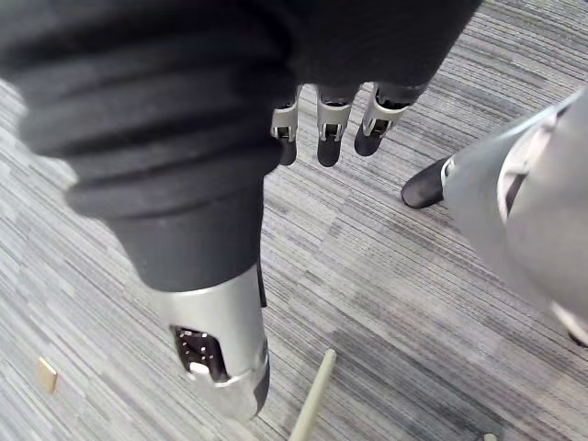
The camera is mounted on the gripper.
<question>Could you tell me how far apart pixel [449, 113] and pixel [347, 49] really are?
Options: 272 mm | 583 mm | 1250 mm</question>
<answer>583 mm</answer>
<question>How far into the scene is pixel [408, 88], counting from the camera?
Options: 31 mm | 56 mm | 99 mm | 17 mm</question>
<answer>99 mm</answer>
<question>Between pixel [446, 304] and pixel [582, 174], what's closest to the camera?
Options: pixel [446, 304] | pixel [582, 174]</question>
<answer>pixel [582, 174]</answer>
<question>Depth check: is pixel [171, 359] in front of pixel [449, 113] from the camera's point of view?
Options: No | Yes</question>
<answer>No</answer>
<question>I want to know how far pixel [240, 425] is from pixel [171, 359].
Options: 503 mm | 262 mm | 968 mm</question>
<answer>262 mm</answer>
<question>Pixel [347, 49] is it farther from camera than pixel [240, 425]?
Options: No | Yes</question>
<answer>No</answer>
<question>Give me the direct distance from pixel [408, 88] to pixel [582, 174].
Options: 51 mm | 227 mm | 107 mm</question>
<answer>107 mm</answer>
